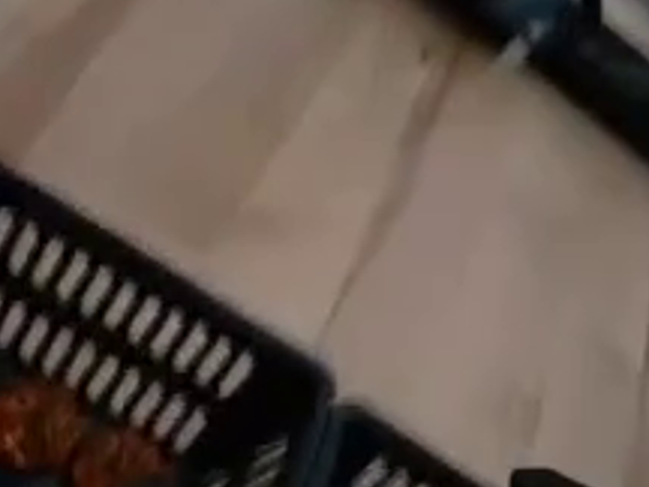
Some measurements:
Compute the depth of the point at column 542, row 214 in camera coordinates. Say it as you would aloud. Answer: four hundred sixty-three millimetres
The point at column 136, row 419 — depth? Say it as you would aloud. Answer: two hundred sixty-five millimetres
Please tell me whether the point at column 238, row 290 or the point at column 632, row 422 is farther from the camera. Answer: the point at column 632, row 422
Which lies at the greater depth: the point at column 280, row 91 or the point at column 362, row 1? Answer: the point at column 362, row 1
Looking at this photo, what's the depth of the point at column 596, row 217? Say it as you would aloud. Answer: four hundred eighty-nine millimetres
